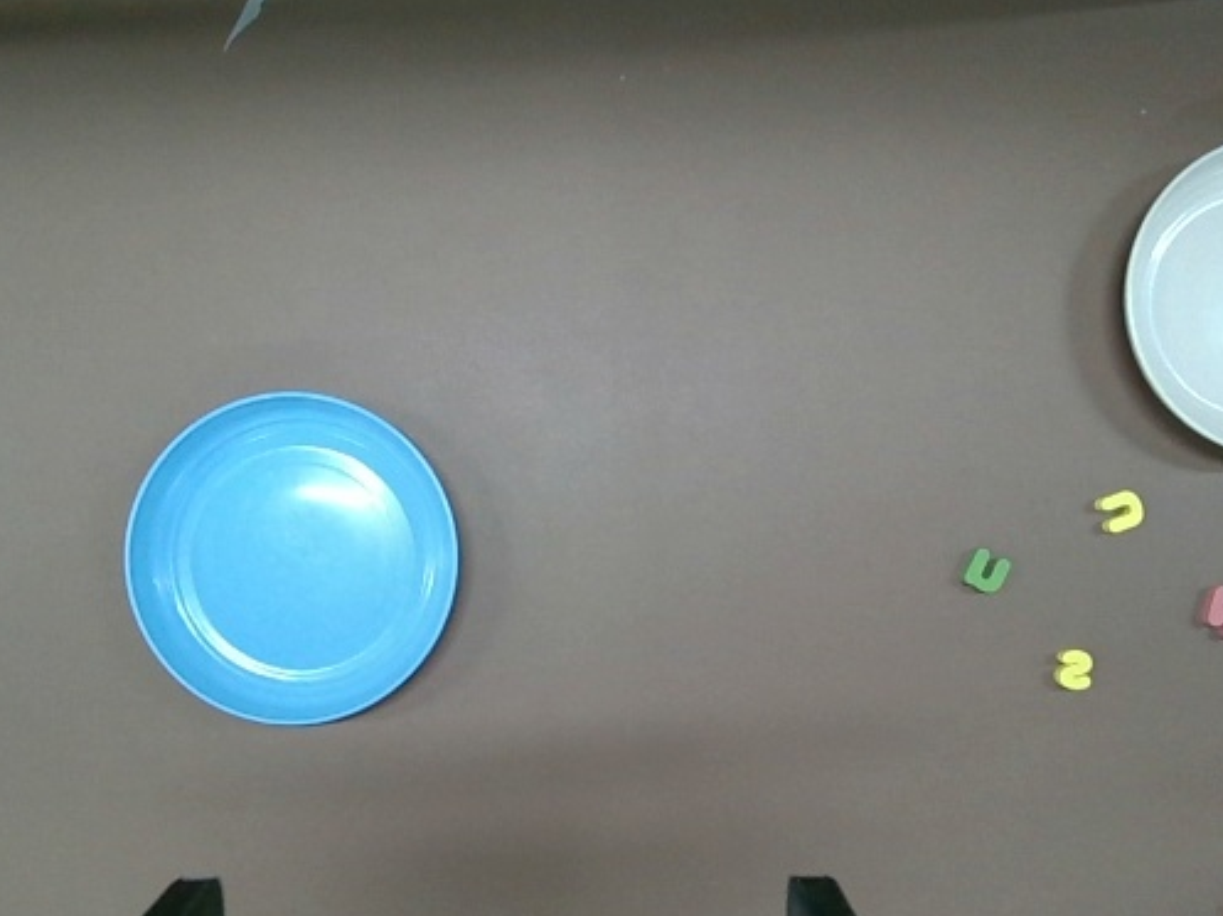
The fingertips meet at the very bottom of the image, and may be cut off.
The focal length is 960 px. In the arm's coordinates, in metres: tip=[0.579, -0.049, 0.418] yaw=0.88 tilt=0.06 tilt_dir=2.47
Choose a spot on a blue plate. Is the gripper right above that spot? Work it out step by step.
Blue plate: at (291, 545)
Where the gripper would land: (555, 620)
Offset right in the picture ≈ -0.159 m
Offset up in the picture ≈ 0.050 m
Picture right, in the arm's axes = (cos(yaw), sin(yaw)) = (cos(0.88), sin(0.88)) = (0.637, 0.771)
Picture up, in the arm's axes = (-sin(yaw), cos(yaw)) = (-0.771, 0.637)
Move = offset right × picture right + offset up × picture up = -0.159 × (0.637, 0.771) + 0.050 × (-0.771, 0.637) = (-0.140, -0.091) m
Target = tip + move = (0.579, -0.049) + (-0.140, -0.091) = (0.439, -0.140) m
Length of the move = √((-0.140)² + (-0.091)²) = 0.167 m
Lined up (within 0.02 m)? 0.167 ≥ 0.02, so no
